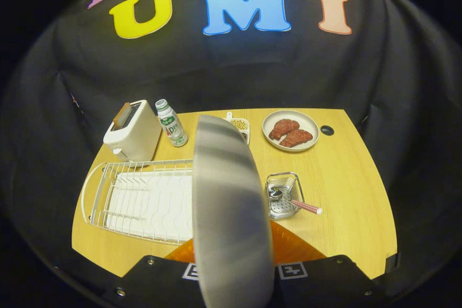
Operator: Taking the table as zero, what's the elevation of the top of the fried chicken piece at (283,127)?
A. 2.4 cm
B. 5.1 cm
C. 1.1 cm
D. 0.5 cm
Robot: A
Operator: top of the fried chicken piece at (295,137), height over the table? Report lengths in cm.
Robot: 2.1 cm.
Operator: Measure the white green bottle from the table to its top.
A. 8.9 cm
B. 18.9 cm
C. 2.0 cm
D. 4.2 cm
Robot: B
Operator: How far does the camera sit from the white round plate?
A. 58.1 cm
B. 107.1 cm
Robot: A
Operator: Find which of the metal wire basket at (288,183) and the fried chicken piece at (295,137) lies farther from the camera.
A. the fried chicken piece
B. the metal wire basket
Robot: A
